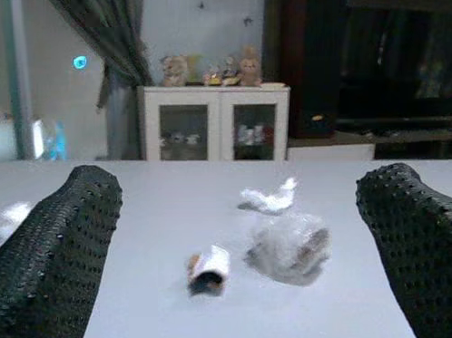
The roll: how wide? [centimetres] -> 4.3
What's the distance to the plastic wad from the camera position? [centimetres] -> 39.3
The plastic wad is how far from the roll? [centimetres] -> 8.9
